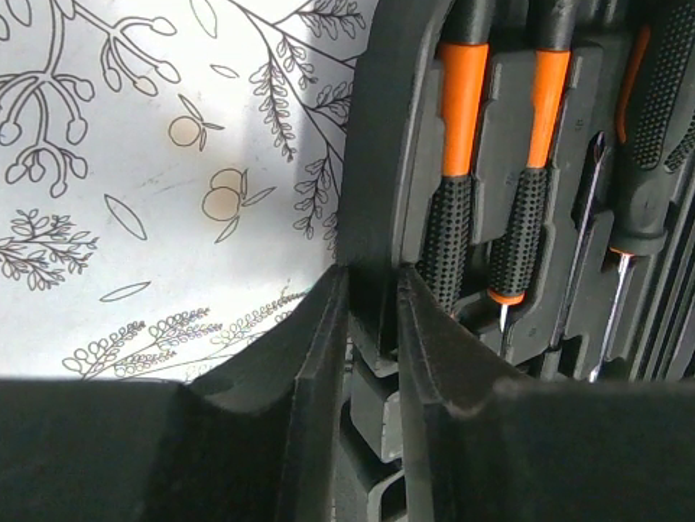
From the lens, the tool case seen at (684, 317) is about 25.3cm away.
Compared with the fingertips, the tool case sits off to the side by 14.1cm right.
